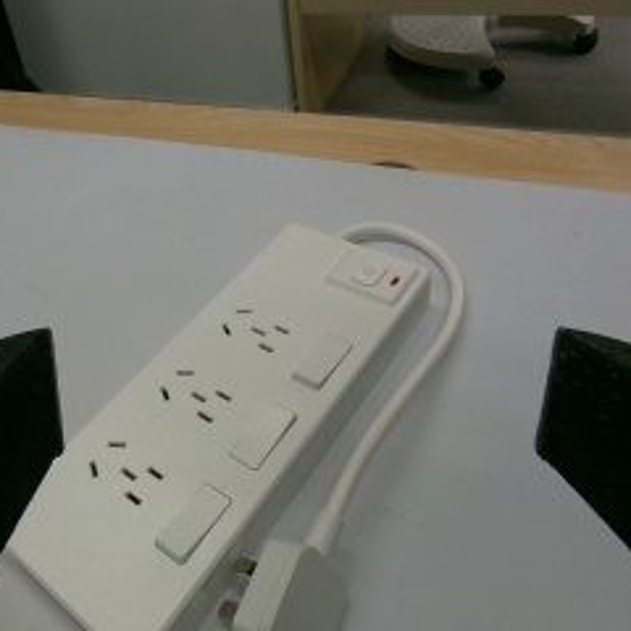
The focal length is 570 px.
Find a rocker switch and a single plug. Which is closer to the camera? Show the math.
Rocker switch: at (195, 521), depth: about 20.9 cm
Single plug: at (287, 592), depth: about 17.8 cm
Comparison: 17.8 < 20.9
Closer to the camera: single plug
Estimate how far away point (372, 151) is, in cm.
43.7
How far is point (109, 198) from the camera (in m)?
0.411
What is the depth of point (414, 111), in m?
1.616
